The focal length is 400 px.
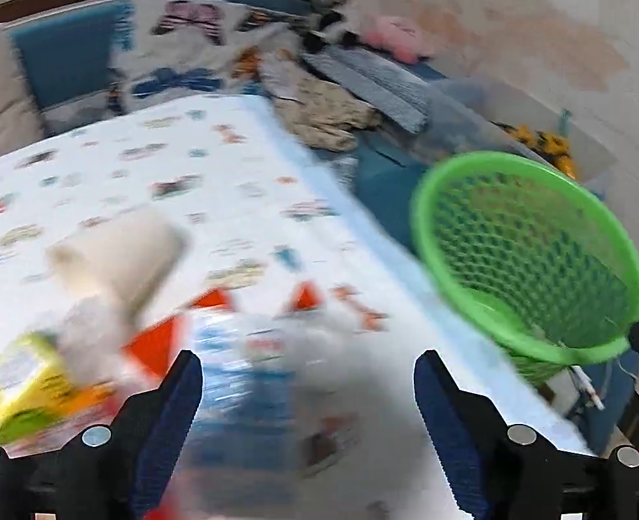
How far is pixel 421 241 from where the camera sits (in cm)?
33.8

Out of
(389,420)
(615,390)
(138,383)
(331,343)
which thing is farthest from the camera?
(615,390)

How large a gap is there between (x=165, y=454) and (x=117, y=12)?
123.0cm

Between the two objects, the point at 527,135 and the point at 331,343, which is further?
the point at 527,135

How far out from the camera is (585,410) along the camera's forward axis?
57.5cm

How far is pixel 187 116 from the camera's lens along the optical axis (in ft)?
1.62

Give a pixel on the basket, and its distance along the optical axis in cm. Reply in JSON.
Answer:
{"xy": [535, 255], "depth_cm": 48.7}

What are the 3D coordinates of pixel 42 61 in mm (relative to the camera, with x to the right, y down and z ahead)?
(-777, -559, 830)

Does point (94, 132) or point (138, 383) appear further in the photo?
point (94, 132)

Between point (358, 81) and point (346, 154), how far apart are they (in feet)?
0.91

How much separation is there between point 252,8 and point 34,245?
3.516ft

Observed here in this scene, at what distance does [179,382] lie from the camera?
93 mm

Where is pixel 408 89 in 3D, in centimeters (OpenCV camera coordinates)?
(24.4, -45.7, 99.8)

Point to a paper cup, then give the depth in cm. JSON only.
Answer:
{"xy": [117, 255], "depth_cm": 24.5}

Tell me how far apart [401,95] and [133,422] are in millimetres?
1089

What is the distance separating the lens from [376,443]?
0.24 m

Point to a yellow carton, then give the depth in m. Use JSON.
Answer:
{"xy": [26, 386], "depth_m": 0.170}

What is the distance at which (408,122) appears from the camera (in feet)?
3.26

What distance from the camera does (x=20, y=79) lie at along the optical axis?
31.09 inches

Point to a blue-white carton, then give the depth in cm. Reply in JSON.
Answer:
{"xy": [241, 386], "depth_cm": 18.8}

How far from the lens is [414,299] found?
1.059 ft
